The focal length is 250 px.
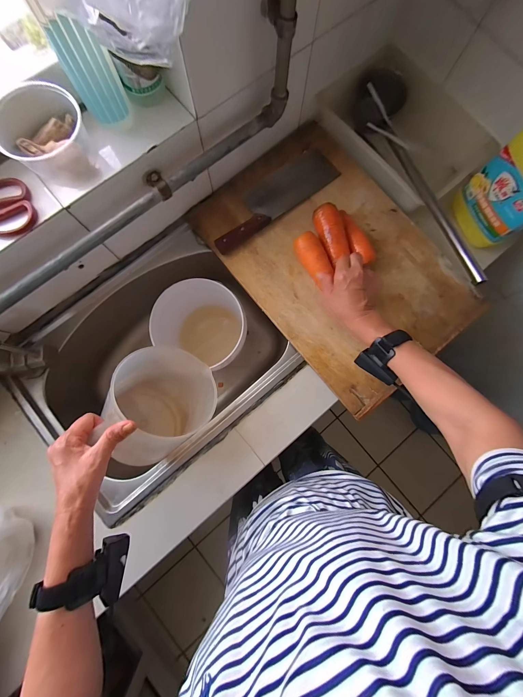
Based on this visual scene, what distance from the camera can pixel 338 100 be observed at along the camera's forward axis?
22.39 inches

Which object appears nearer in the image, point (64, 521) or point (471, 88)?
point (64, 521)

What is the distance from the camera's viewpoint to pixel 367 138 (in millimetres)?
600

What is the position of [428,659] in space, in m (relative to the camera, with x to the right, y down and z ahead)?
(0.097, 0.180, 0.147)

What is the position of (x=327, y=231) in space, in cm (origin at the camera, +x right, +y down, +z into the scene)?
(13.1, -23.1, 50.4)

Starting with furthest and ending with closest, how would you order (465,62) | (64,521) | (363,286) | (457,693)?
(465,62), (363,286), (64,521), (457,693)

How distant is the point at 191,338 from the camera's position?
738 mm

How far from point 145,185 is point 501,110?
27.03 inches

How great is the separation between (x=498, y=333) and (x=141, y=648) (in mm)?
1889

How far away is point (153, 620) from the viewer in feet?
3.496

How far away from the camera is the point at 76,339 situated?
570mm

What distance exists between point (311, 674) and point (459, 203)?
78.5 centimetres

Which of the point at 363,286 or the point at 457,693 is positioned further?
the point at 363,286

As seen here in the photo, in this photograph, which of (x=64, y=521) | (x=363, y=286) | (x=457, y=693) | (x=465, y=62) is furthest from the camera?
(x=465, y=62)

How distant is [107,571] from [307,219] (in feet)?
2.229

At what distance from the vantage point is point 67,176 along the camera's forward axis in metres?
0.382

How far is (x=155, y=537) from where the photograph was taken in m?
0.481

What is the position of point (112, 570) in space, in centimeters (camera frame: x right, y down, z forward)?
(-19.3, 28.8, 33.0)

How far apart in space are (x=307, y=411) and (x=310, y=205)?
1.456 feet

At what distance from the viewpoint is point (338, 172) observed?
56.2 cm

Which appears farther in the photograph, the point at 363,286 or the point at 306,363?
the point at 306,363

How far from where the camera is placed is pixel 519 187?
452mm

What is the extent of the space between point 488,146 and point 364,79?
0.296 m
